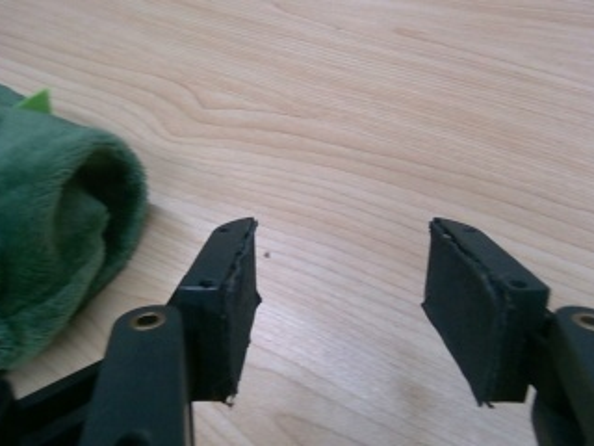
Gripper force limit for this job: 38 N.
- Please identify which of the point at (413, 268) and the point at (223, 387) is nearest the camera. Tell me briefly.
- The point at (223, 387), it seems.
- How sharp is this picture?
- It is a bit soft and grainy, with no really crisp detail.
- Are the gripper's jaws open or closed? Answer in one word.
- Open
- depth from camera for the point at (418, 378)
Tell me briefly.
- About 13.4 centimetres from the camera.
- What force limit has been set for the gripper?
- 38 N
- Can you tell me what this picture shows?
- Two black gripper fingers are held apart over a light wood-grain surface, with a bunched-up green fuzzy cloth at the left edge.
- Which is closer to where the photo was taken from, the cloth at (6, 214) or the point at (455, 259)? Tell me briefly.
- It looks like the point at (455, 259) is nearer.
